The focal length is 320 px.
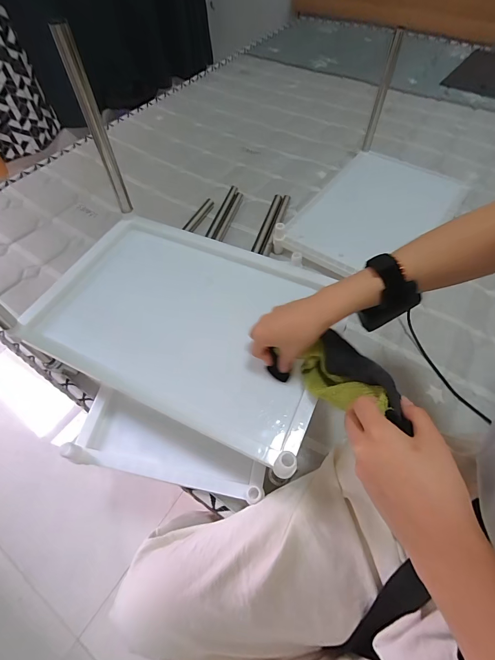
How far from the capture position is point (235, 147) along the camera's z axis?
0.96 m

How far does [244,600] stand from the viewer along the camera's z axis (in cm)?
33.4

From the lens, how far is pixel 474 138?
97.3 cm

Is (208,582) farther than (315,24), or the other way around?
(315,24)

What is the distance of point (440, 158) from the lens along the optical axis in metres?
0.90

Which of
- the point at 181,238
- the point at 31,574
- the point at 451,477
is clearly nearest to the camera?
the point at 451,477

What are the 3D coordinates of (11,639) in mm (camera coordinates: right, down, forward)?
(-506, 663, 684)

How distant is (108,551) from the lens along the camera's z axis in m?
0.80

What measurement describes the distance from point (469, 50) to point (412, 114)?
65.0 centimetres

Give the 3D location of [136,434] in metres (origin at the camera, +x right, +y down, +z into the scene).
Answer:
(-0.173, 0.163, 0.498)

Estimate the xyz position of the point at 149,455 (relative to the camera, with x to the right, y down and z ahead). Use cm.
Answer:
(-14.8, 18.8, 48.1)

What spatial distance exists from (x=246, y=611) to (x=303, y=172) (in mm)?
933

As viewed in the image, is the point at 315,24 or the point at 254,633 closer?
the point at 254,633

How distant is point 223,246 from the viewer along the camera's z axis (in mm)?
546

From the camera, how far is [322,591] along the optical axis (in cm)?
33.4

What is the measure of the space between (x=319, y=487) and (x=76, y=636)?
2.383 ft

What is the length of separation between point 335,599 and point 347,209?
729 mm

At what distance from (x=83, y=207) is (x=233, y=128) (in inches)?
21.10

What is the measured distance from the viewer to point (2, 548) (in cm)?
79.5

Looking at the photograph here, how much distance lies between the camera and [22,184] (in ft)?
2.83

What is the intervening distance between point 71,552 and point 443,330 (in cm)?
100.2

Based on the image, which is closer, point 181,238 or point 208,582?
point 208,582

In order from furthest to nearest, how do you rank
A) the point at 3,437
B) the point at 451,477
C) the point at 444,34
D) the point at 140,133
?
the point at 444,34 → the point at 140,133 → the point at 3,437 → the point at 451,477
